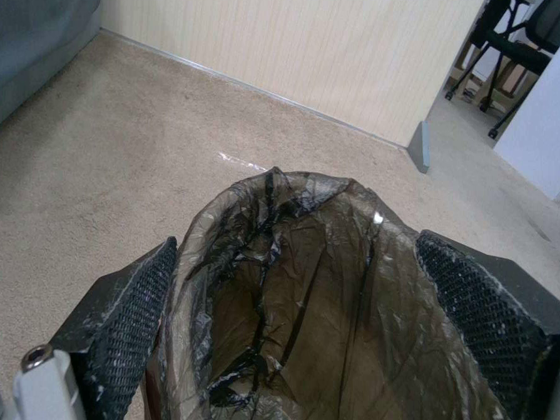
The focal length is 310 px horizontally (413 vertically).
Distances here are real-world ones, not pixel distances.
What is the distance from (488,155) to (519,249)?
85.2cm

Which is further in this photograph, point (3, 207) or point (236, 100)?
point (236, 100)

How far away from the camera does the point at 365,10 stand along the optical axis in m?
1.11

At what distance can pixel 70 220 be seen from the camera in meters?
0.50

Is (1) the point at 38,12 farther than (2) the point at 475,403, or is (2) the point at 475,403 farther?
(1) the point at 38,12

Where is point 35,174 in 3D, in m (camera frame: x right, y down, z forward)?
(-0.439, -0.048, 0.533)

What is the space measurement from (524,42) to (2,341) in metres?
3.69

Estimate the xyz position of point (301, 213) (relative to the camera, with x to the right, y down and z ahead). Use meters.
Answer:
(0.022, 0.003, 0.319)

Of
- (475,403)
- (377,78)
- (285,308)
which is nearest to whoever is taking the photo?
(475,403)

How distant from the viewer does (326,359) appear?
0.38m

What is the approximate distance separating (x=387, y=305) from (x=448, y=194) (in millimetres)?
1103

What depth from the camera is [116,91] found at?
794 millimetres

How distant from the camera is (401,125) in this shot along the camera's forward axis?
4.493 feet

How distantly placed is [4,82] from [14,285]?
0.832ft

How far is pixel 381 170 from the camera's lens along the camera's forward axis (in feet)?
3.77

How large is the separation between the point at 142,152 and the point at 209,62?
1.995 feet

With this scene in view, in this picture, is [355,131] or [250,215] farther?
[355,131]

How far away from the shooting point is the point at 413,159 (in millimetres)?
1349

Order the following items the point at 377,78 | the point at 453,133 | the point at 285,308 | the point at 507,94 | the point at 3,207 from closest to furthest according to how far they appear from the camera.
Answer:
the point at 285,308 → the point at 3,207 → the point at 377,78 → the point at 453,133 → the point at 507,94

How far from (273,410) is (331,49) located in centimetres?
104.1

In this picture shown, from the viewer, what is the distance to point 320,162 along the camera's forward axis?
3.300 feet

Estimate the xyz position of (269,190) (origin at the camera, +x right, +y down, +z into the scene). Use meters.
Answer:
(-0.010, -0.013, 0.294)

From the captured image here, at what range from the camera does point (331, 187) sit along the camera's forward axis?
31.4cm
